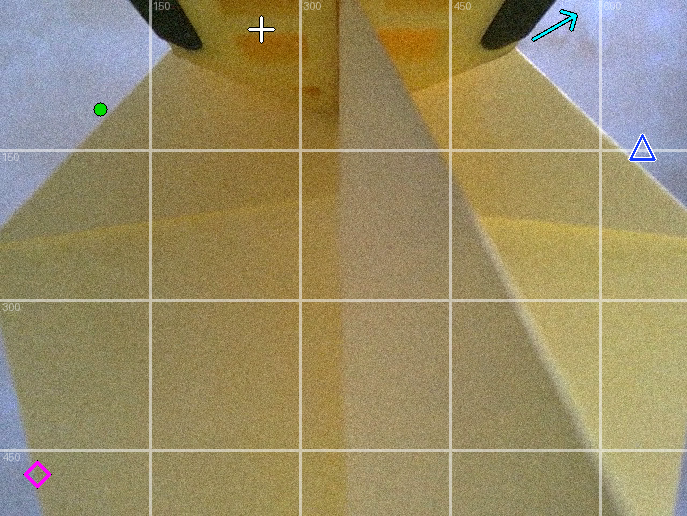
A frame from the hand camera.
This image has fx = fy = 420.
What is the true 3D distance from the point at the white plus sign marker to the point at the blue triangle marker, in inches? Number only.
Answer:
7.7
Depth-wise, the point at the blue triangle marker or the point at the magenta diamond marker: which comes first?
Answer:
point at the magenta diamond marker
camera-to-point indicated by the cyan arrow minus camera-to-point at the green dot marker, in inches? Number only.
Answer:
1.9
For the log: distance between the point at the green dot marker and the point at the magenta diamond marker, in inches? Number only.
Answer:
4.8
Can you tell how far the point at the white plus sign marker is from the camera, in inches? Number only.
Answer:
2.4
